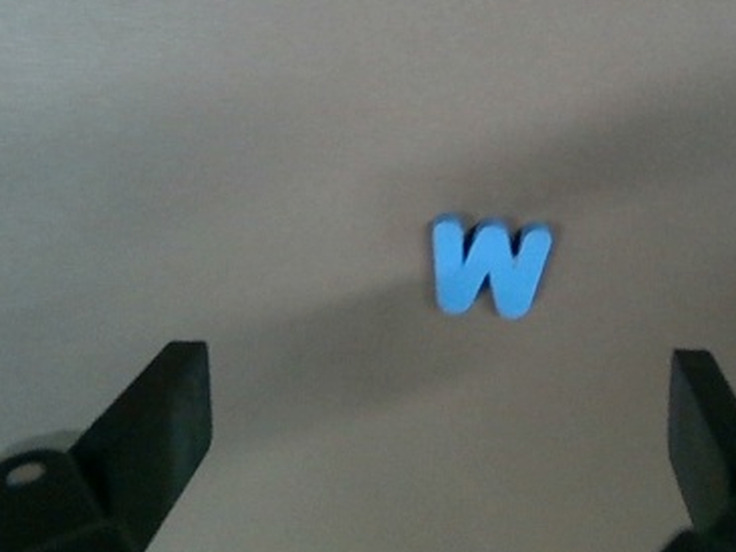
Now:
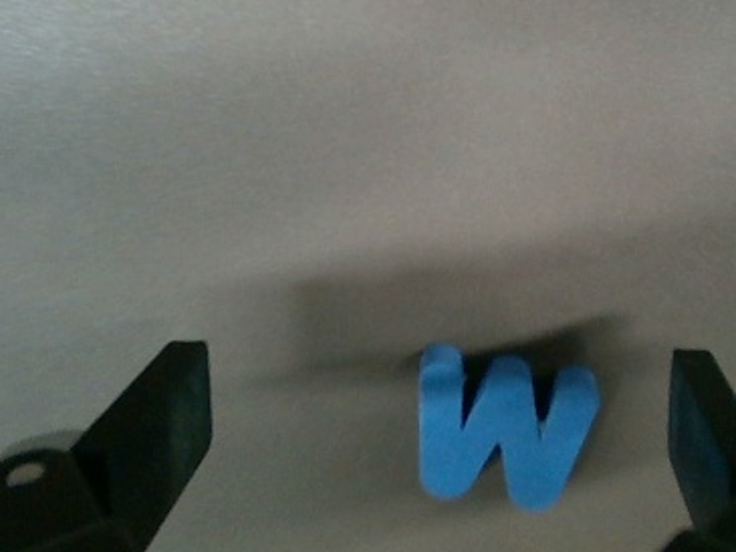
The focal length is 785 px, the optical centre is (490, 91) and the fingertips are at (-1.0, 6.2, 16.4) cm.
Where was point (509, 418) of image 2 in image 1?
[493, 256]
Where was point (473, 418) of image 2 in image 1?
[470, 258]
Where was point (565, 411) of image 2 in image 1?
[531, 250]
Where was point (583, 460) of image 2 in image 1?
[545, 278]
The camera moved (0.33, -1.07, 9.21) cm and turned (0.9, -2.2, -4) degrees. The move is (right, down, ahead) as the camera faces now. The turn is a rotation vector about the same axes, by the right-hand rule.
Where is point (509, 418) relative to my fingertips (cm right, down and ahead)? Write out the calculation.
Same point in image 1: (493, 256)
Lens distortion: small
With the camera's turn undone = (493, 256) rotated by (-0.9, 2.2, 4) degrees = (511, 270)
Disparity in y = 270 - 418 = -148 px
Pixels from centre = 270 - 91 = 179 px
Depth = (focal length * move down - pixels from centre * move ahead) / disparity = (785 * (-1.07) - 179 * 9.21) / (-148) = (-839.95 - 1648.59) / (-148) = -2488.54 / (-148) = 16.8 cm
Right of the camera = (x - centre x) * depth / focal length = (509 - 490) * 16.8 / 785 = 0.4 cm
Down from the camera = (y - centre y) * depth / focal length = (418 - 91) * 16.8 / 785 = 7.0 cm
From the fingertips = (right, down, depth) - fingertips = (0.4, 7.0, 16.8) - (-1.0, 6.2, 16.4) = (1.4, 0.8, 0.4) cm
Between the fingers? yes
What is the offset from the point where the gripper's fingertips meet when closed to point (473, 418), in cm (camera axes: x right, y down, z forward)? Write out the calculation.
Same point in image 1: (470, 258)
Lens distortion: small
With the camera's turn undone = (470, 258) rotated by (-0.9, 2.2, 4) degrees = (488, 270)
Disparity in y = 270 - 418 = -148 px
Pixels from centre = 270 - 91 = 179 px
Depth = (focal length * move down - pixels from centre * move ahead) / disparity = (785 * (-1.07) - 179 * 9.21) / (-148) = (-839.95 - 1648.59) / (-148) = -2488.54 / (-148) = 16.8 cm
Right of the camera = (x - centre x) * depth / focal length = (473 - 490) * 16.8 / 785 = -0.4 cm
Down from the camera = (y - centre y) * depth / focal length = (418 - 91) * 16.8 / 785 = 7.0 cm
From the fingertips = (right, down, depth) - fingertips = (-0.4, 7.0, 16.8) - (-1.0, 6.2, 16.4) = (0.6, 0.8, 0.4) cm
Between the fingers? yes
